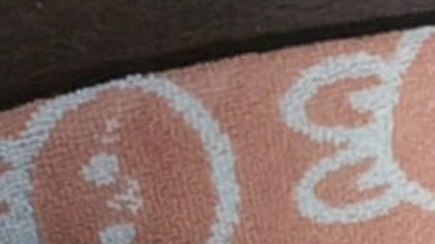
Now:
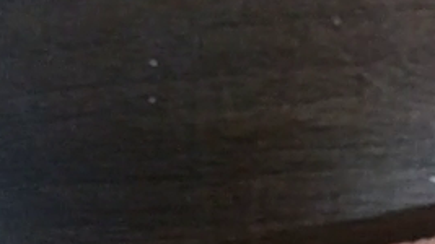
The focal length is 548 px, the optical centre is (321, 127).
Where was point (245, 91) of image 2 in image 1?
out of view
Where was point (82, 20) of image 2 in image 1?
out of view
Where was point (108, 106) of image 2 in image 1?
out of view
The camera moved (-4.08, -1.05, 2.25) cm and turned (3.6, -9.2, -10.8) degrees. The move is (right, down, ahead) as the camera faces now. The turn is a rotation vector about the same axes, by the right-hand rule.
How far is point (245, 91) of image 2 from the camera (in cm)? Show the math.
Match in image 1: out of view, so can't triangulate
Estimated depth ≈ 9.2 cm
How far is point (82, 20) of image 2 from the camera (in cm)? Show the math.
Match in image 1: out of view, so can't triangulate
Estimated depth ≈ 8.8 cm
